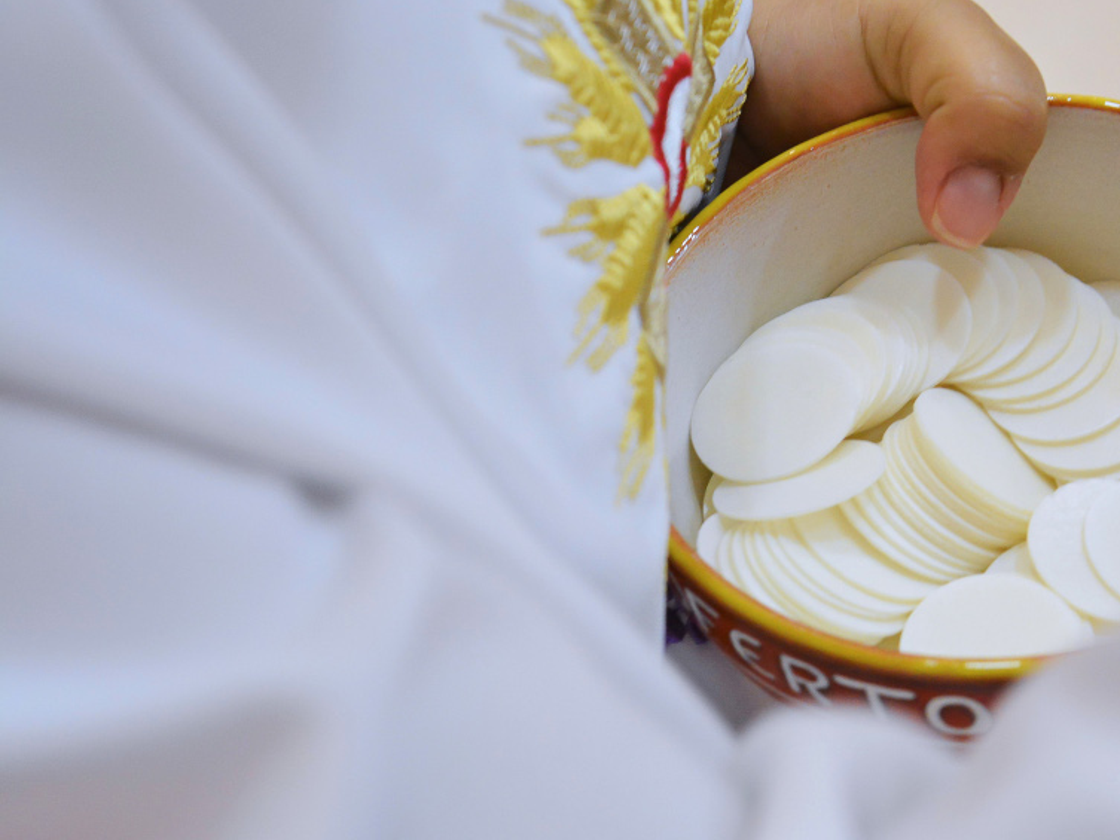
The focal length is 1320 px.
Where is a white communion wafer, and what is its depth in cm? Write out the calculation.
Pixel: (992, 620)
Edge pixels: (905, 623), (1083, 620)
Apparent span = sqrt((1083 - 905)^2 + (623 - 620)^2) = 178 px
Physical span ≈ 3.1 cm
Depth = focal length * physical span / apparent span = 1320 * 3.1 / 178 = 23.0 cm
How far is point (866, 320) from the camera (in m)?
0.265
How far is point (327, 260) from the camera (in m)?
0.143
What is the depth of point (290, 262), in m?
0.138
